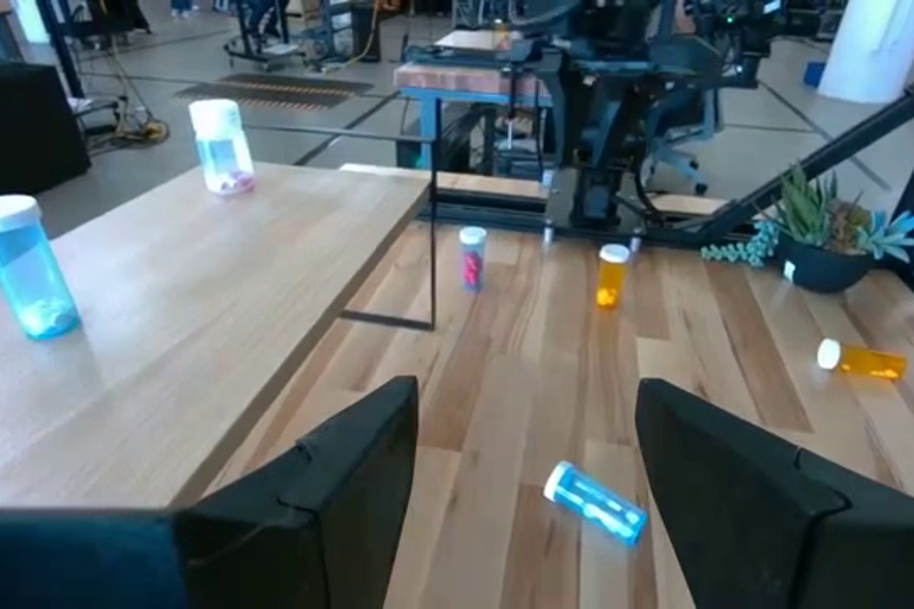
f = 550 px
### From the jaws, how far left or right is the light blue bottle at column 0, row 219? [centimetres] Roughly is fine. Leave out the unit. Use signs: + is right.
-21

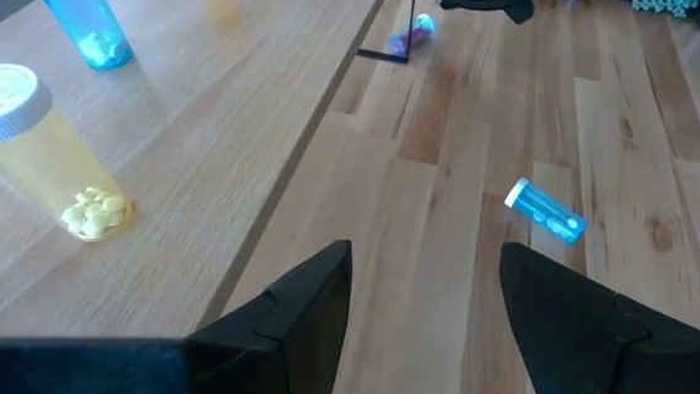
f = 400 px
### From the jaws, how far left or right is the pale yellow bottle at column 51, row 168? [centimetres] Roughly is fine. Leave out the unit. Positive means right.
-12

